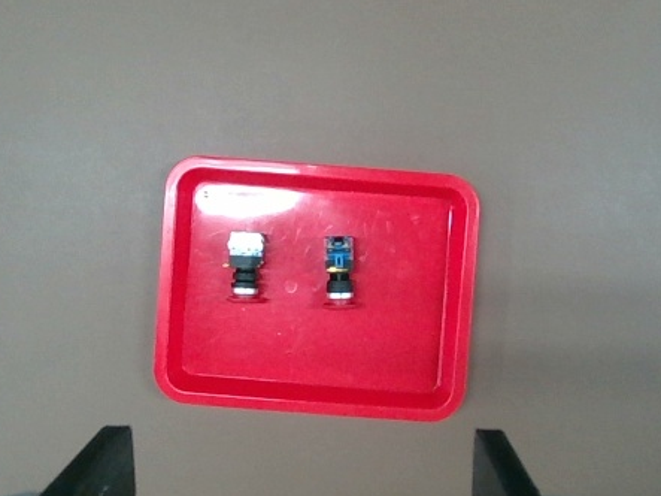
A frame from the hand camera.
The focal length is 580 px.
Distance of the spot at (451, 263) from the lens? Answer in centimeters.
63.6
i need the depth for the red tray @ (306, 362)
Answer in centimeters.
64.7
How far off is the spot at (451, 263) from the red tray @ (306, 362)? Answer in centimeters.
19.4
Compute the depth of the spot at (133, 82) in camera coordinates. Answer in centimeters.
64.0
